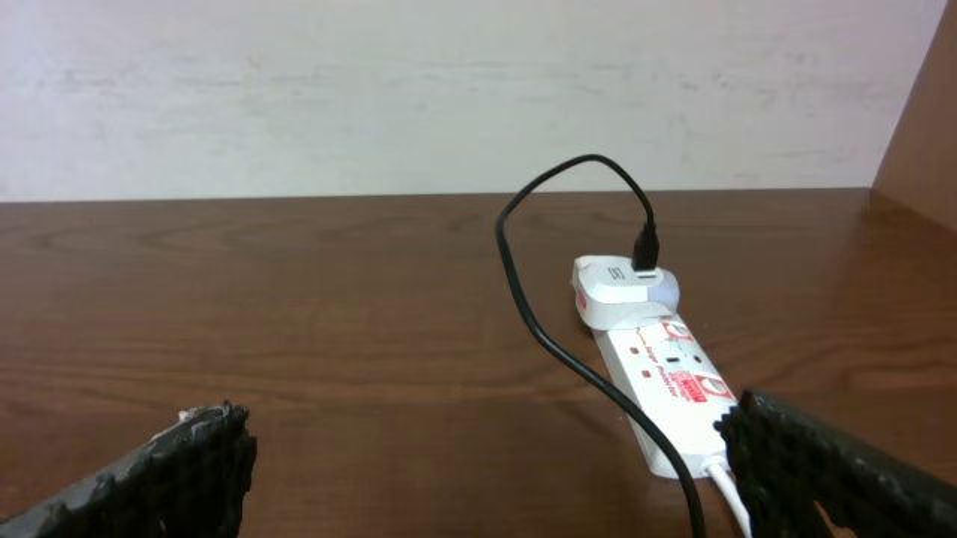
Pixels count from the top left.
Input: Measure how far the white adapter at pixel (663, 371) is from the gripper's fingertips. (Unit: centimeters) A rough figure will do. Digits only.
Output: 24
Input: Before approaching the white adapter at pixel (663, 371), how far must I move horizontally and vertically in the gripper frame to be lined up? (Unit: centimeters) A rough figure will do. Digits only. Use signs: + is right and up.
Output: (12, -11)
